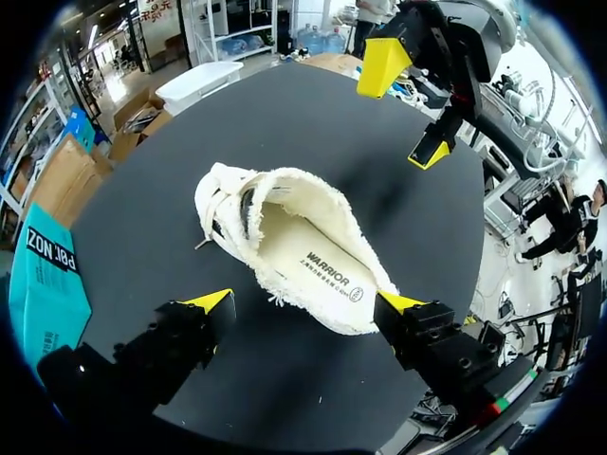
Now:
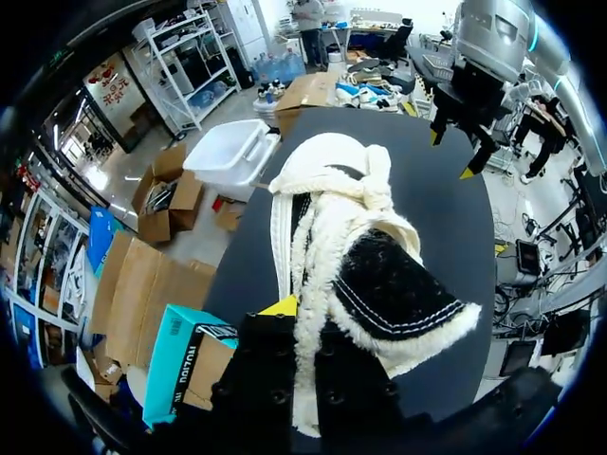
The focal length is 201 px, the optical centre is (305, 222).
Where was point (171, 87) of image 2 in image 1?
[207, 24]
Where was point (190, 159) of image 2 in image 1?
[165, 87]
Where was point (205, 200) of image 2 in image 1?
hidden
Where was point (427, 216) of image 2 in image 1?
hidden
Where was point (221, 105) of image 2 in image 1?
[249, 59]
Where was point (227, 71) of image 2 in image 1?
[269, 30]
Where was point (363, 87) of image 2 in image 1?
hidden
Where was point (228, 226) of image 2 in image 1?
hidden
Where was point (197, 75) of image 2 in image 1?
[238, 22]
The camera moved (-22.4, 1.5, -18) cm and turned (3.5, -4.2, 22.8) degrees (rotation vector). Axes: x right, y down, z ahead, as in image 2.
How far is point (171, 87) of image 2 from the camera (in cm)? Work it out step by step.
Same point in image 1: (207, 24)
Lens distortion: too large to triangulate
Estimated depth ≈ 186.7 cm
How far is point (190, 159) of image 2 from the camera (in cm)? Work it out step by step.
Same point in image 1: (165, 87)
Lens distortion: too large to triangulate
Estimated depth ≈ 88.2 cm
